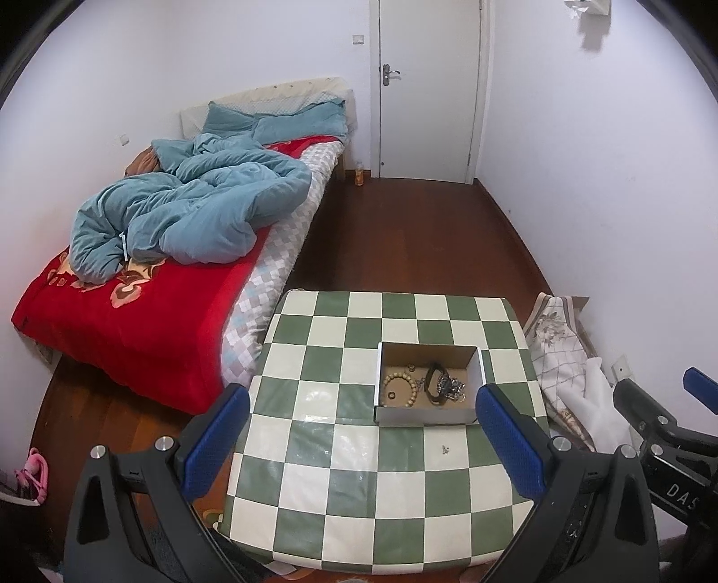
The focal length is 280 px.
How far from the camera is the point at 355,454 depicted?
40.2cm

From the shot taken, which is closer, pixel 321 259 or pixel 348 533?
pixel 348 533

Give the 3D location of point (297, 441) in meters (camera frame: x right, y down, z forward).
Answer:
(-0.108, 0.230, 0.417)

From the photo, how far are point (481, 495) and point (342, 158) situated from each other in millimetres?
2428

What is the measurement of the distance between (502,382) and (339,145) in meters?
1.74

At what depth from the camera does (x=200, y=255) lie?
0.61 meters

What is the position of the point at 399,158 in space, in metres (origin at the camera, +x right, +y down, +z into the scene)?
(0.332, -1.278, 2.152)

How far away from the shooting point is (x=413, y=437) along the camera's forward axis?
420 mm

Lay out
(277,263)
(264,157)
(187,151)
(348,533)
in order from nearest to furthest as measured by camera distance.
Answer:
(348,533), (277,263), (264,157), (187,151)

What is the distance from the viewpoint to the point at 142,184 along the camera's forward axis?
727mm

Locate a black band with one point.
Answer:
[435, 380]

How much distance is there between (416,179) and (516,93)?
4.102 feet

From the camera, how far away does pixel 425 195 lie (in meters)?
2.07

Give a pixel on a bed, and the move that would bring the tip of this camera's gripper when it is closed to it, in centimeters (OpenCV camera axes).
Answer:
[134, 323], offset (-58.0, 1.3, 39.7)

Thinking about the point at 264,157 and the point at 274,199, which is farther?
the point at 264,157

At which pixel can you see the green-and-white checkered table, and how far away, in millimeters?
(332, 493), 356 millimeters

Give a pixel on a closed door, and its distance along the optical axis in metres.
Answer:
(426, 89), 1.647 metres

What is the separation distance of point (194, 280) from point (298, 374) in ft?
1.27

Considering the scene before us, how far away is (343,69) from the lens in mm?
1561

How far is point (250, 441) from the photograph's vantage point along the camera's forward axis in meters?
0.41

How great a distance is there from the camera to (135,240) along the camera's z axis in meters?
0.65

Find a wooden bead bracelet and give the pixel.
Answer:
(400,385)

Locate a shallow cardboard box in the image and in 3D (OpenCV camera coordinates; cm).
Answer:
[478, 371], at (20.3, 11.7, 43.9)
